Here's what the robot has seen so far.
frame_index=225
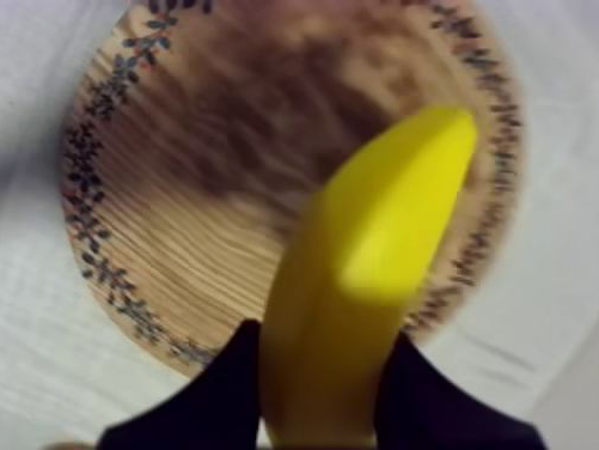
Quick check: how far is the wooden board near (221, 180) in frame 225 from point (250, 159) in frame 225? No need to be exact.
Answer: ~2 cm
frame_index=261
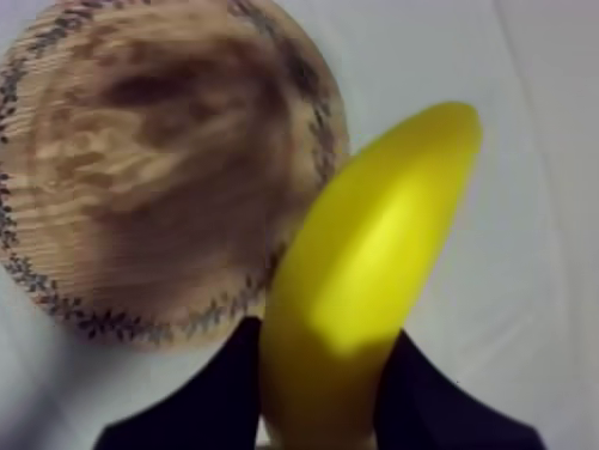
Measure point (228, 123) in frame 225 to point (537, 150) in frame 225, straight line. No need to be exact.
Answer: ~23 cm
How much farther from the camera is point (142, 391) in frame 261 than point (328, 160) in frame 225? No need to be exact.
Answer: 7 cm
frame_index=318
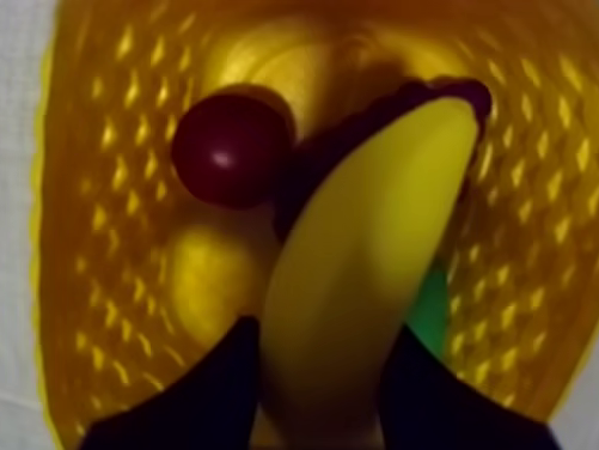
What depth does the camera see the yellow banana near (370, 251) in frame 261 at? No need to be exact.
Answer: ~9 cm
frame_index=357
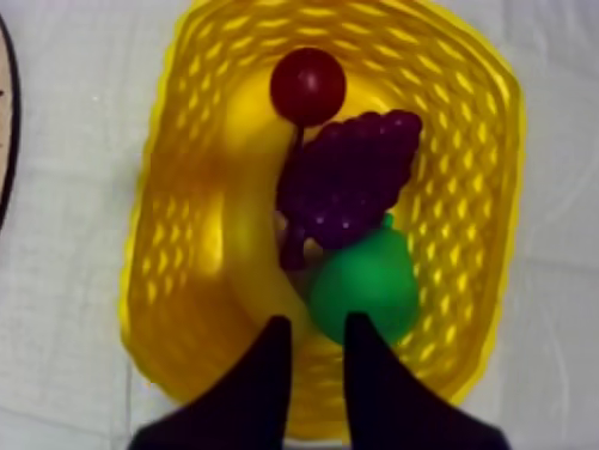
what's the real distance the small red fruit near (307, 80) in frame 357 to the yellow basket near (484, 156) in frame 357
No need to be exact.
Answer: ~11 cm
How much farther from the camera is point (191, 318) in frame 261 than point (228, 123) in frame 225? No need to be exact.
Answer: 9 cm
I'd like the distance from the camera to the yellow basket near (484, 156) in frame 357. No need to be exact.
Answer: ~24 cm
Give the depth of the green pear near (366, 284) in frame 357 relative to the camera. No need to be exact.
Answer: ~25 cm
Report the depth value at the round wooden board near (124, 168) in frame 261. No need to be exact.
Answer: ~34 cm
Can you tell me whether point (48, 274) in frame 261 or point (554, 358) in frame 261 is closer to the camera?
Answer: point (48, 274) in frame 261
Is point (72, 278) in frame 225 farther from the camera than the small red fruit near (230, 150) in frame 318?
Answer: yes
